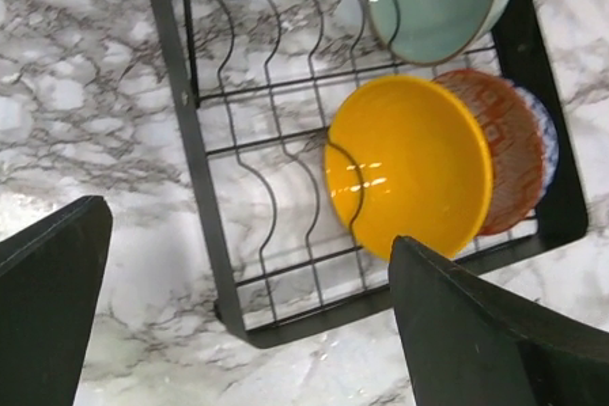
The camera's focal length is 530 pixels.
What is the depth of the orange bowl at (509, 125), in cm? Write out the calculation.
True size ≈ 10.0 cm
Opposite edges: (477, 71), (520, 220)
Size in pixels = sqrt((520 - 477)^2 + (220 - 71)^2) = 155 px
Depth = focal length * true size / size in pixels = 530 * 10.0 / 155 = 34.2 cm
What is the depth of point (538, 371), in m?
0.07
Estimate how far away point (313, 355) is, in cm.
39.1
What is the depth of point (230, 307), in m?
0.34
